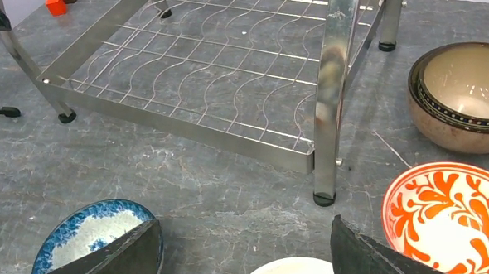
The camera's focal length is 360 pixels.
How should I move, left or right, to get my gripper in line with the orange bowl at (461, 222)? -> right
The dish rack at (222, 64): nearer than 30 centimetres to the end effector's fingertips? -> No.
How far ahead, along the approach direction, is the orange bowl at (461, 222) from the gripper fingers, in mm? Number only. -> 94
